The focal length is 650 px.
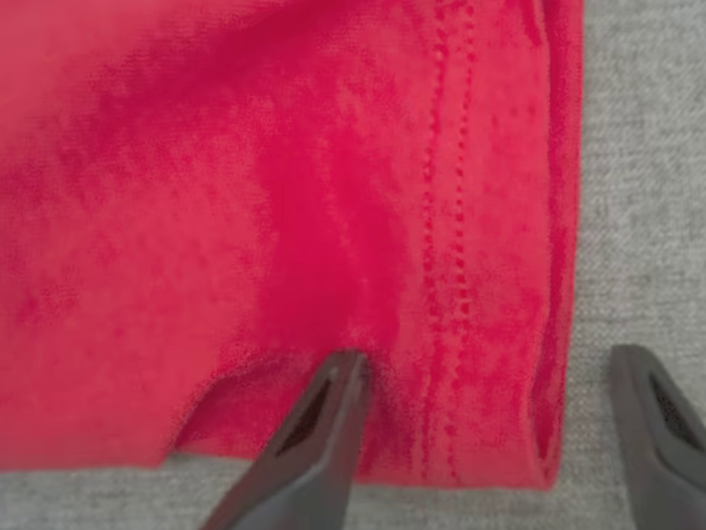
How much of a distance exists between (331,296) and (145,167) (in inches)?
1.40

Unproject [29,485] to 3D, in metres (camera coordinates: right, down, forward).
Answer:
(-0.053, 0.037, 0.113)

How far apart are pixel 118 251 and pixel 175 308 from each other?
0.012m

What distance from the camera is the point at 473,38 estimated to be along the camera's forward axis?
0.101m

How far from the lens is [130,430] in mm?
106

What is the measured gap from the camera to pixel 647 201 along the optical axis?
97mm

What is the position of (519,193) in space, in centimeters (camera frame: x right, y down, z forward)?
(2.5, -1.1, 9.7)

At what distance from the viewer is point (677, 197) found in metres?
0.096

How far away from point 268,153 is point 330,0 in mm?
26

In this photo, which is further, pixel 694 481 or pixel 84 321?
pixel 84 321

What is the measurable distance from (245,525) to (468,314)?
4.3cm

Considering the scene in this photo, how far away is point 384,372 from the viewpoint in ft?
0.327

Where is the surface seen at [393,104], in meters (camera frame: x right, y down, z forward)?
(0.007, -0.025, 0.104)

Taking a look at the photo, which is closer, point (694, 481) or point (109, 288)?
point (694, 481)

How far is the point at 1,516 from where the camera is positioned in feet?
0.372

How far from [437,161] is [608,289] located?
33 mm

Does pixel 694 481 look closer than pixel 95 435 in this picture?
Yes

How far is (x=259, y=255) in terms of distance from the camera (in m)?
0.106

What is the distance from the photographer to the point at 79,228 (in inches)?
4.35

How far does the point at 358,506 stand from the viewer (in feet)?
0.325
